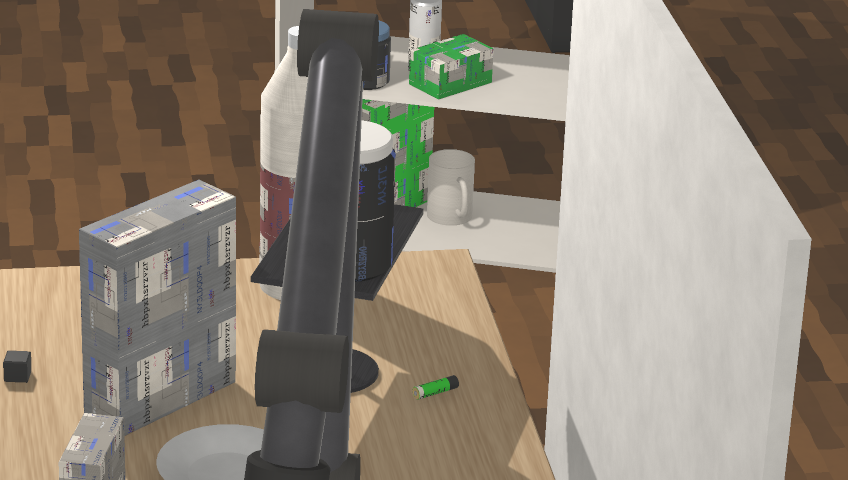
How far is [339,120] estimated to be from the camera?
7.299ft

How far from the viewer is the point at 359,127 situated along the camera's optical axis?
2.346m

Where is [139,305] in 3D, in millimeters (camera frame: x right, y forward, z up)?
(-286, 2695, -66)

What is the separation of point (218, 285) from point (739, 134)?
2.041 ft

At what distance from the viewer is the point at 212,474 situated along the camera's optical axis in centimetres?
267.9

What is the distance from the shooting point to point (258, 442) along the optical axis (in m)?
2.721

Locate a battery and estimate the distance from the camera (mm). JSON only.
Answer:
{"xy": [435, 387], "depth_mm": 2833}

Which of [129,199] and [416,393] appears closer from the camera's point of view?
[416,393]

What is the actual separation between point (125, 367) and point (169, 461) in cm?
10.8

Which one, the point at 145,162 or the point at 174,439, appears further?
the point at 145,162

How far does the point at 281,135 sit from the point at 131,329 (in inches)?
13.15

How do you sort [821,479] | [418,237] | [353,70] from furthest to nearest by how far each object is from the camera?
[418,237]
[821,479]
[353,70]

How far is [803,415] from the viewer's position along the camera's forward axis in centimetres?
414.9

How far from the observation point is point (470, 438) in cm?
276.5

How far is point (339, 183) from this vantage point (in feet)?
7.126

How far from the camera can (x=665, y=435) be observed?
269.5 centimetres

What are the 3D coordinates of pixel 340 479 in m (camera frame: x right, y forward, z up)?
(-0.076, 2.444, -0.218)

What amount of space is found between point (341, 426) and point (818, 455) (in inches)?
68.93
